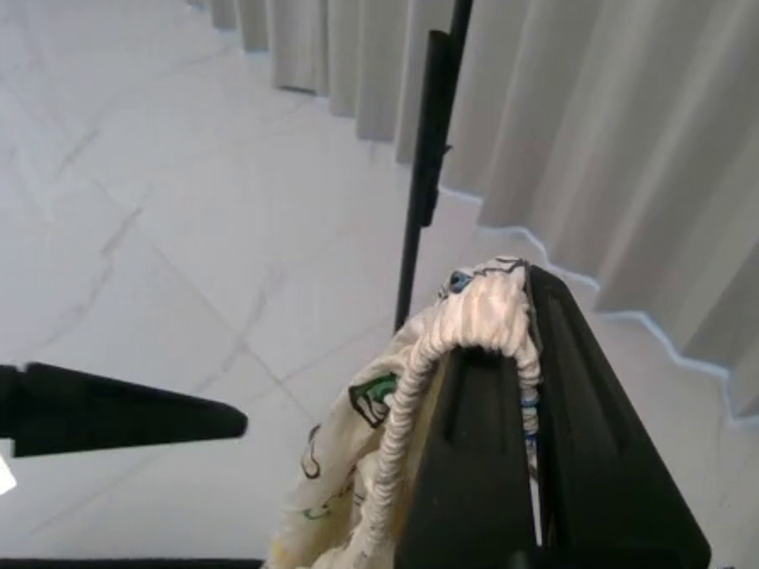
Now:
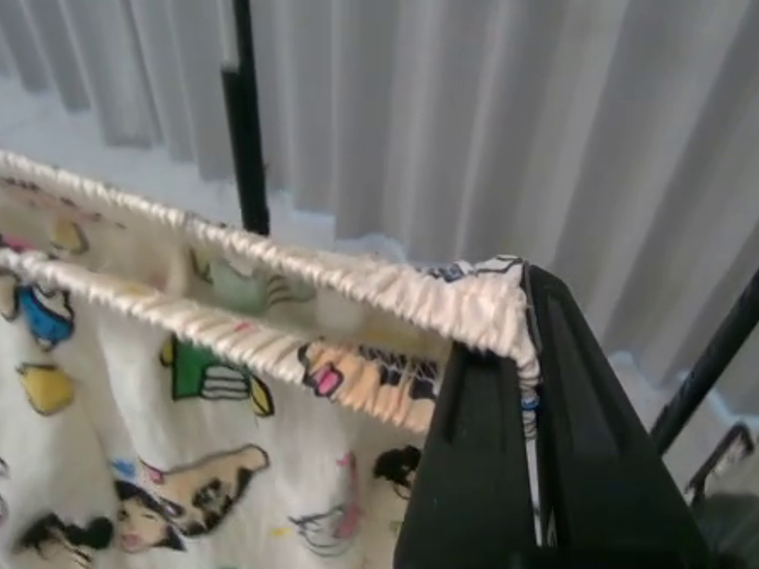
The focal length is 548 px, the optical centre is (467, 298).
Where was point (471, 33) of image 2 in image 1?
[691, 25]
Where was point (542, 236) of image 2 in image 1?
[713, 268]
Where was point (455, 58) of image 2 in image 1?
[664, 52]
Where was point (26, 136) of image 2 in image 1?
[207, 69]
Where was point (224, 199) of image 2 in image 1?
[377, 159]
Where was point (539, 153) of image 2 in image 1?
[735, 175]
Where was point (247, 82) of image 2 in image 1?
[456, 51]
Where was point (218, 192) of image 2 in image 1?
[371, 151]
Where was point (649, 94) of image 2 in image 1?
out of view
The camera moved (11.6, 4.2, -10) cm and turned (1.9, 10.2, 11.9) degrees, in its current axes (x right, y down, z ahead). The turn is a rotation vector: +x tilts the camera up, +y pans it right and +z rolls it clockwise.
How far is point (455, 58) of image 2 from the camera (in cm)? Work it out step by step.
In image 1: (664, 52)
Lens distortion: small
Corrected for the turn = (664, 52) rotated by (-1.9, -10.2, -11.9) degrees = (509, 59)
Parallax in x = 509 - 455 = 54 px
Pixels from centre = 509 - 467 = 42 px
Depth = (focal length × move right - pixels from centre × move ahead) / parallax = (548 × 11.6 - 42 × (-10)) / 54 = (6356.8 - (-420)) / 54 = 6776.8 / 54 = 125.5 cm
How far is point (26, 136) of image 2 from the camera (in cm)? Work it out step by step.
In image 1: (207, 69)
Lens distortion: too large to triangulate
Depth by eye ≈ 180.5 cm
